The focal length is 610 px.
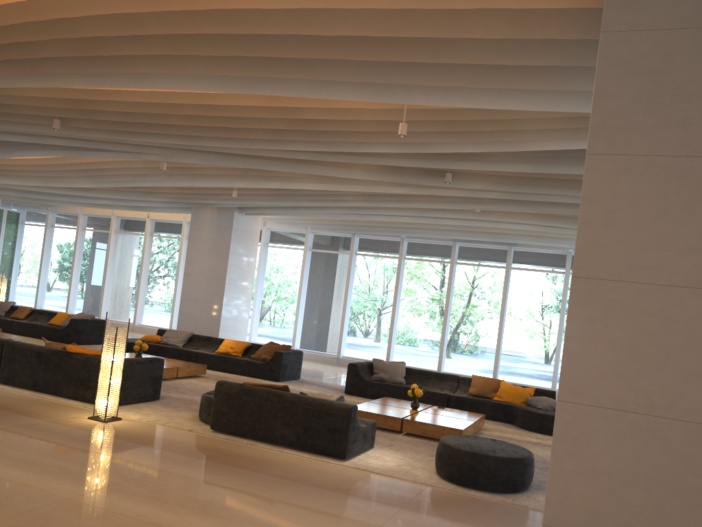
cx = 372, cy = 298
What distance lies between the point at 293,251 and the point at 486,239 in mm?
5619

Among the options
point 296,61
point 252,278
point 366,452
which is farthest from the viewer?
point 252,278

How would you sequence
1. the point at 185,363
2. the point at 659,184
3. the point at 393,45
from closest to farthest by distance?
the point at 659,184, the point at 393,45, the point at 185,363

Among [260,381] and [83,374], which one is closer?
[83,374]

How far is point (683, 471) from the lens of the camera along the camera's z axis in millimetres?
2835

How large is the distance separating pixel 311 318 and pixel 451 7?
12.8 meters

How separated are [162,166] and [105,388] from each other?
195 inches

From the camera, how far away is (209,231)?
14.9m

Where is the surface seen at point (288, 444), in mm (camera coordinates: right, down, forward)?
(-876, 1542, 6411)

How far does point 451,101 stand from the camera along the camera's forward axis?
5.53 metres

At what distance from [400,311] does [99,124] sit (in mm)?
9145

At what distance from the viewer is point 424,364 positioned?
1553 cm

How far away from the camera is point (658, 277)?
9.58 ft

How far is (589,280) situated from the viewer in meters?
3.03

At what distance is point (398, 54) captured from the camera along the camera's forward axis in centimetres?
508

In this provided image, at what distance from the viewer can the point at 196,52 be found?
5478mm

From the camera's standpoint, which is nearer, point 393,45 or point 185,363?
point 393,45

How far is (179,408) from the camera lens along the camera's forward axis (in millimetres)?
7816

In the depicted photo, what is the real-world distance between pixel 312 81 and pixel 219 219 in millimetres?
9585

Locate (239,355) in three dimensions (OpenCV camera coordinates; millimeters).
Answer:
(-2635, 1123, 12095)

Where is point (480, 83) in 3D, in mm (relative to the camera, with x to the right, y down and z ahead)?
(931, -1840, 5200)

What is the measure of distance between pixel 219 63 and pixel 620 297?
436cm

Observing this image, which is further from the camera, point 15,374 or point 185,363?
point 185,363
